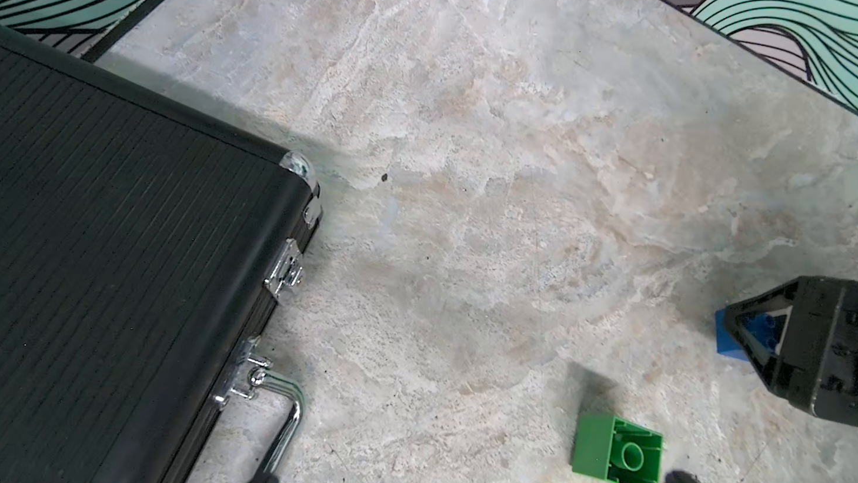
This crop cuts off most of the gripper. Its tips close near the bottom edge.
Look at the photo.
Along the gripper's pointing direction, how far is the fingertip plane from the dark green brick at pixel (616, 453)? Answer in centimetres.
9.0cm
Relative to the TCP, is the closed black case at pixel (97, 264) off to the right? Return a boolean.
false
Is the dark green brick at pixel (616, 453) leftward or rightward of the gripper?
right
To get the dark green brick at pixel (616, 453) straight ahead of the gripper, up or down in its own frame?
down
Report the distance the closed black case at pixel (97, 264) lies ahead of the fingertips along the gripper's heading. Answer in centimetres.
8.9cm
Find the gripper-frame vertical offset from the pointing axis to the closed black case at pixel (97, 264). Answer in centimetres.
0.9cm up
